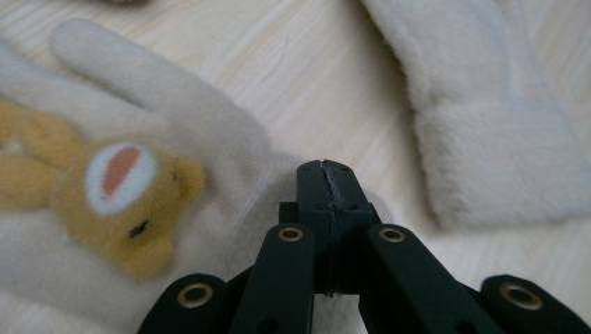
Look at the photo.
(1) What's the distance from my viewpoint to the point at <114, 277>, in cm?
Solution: 10.8cm
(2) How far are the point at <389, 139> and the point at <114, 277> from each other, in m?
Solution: 0.126m
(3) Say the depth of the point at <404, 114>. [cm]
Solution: 14.7cm
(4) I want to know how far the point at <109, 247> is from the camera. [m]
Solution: 0.102m
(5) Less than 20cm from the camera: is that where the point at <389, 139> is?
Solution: yes
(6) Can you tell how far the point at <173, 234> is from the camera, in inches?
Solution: 4.6in
